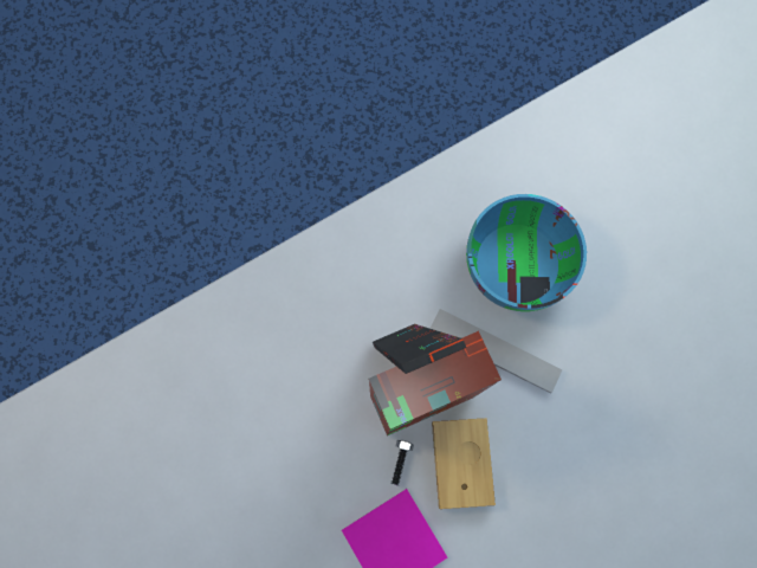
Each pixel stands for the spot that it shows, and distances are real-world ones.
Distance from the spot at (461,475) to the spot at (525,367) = 5.1 inches
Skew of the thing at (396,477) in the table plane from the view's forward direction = 15 degrees
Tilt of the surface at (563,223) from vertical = 7 degrees
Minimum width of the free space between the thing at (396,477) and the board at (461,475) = 0.8 inches
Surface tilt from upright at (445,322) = 90 degrees
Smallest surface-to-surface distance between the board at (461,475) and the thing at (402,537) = 0.7 inches
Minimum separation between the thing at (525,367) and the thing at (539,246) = 1.2 inches
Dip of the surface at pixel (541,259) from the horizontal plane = 0 degrees
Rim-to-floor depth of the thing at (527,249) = 2.0 inches
